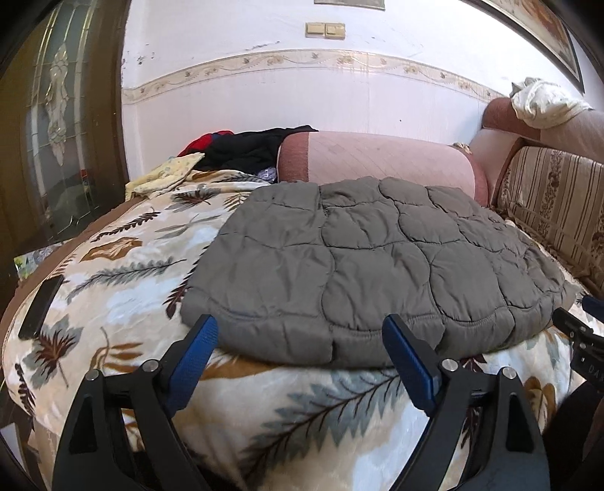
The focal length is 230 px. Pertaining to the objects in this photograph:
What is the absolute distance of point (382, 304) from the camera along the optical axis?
0.553 ft

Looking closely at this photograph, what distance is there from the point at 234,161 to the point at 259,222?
1.943ft

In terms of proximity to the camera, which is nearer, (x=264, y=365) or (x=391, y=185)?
(x=264, y=365)

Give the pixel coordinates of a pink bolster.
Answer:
(378,159)

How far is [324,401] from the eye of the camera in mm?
169

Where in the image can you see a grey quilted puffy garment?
(370, 257)

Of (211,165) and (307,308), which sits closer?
(307,308)

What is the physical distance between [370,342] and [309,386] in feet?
0.229

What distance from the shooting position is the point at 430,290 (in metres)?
0.175

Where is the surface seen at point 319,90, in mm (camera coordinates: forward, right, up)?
(801, 77, 682)

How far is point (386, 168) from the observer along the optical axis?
0.666 meters

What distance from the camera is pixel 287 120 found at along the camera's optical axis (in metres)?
0.877

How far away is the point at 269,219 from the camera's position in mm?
283

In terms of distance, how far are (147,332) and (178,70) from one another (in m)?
1.178

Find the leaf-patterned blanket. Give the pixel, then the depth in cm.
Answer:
(125, 264), 33.7 cm

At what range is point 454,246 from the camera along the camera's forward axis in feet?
0.709

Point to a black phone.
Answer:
(42, 306)

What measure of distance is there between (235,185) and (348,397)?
2.093 ft

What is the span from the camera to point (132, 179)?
3.158ft

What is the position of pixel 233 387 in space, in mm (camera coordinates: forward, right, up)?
(175, -59, -119)

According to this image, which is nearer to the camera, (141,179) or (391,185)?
(391,185)
